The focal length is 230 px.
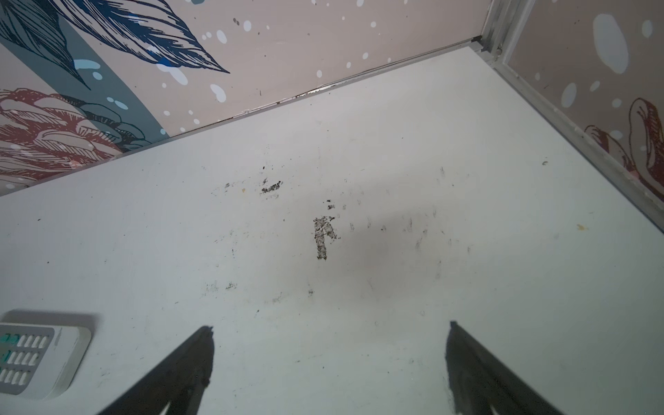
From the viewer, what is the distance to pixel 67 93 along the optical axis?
0.328m

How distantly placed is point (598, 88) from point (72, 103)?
701 millimetres

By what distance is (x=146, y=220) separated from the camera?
0.299 m

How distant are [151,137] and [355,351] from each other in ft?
1.461

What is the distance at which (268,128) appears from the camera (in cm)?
34.4

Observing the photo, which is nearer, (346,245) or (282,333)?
(282,333)

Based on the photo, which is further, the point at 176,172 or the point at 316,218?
the point at 176,172

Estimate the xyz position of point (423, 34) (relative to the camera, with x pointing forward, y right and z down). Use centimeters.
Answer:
(37.0, 14.7, -25.2)

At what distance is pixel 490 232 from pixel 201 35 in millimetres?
415

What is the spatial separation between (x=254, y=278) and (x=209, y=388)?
89mm

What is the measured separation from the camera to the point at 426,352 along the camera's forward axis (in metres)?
0.186

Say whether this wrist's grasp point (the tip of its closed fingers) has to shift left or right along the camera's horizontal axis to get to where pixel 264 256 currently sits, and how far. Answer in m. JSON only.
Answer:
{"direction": "left", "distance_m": 0.070}

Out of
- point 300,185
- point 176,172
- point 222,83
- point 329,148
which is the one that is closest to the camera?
point 300,185

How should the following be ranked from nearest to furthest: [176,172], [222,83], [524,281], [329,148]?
[524,281], [329,148], [176,172], [222,83]

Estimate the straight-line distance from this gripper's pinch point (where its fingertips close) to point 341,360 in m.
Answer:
0.122

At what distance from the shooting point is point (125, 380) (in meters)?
0.210

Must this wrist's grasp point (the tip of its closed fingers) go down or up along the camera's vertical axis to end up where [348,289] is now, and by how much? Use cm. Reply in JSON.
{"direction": "down", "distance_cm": 2.4}

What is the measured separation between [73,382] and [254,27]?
0.418m

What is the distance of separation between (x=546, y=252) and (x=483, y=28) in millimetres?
360

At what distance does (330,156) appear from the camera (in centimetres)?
30.0

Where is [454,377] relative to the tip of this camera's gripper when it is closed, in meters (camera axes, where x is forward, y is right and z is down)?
(-0.007, 0.047, 0.010)

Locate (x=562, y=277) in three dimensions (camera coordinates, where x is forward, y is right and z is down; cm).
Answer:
(19.5, 19.4, 5.8)

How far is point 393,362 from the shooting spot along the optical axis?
0.612 ft

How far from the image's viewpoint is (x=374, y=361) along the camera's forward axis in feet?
0.620

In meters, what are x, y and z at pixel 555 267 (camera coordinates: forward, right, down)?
(0.200, 0.193, 0.051)

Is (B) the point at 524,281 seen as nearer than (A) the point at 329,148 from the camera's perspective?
Yes

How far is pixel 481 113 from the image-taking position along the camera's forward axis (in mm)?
292
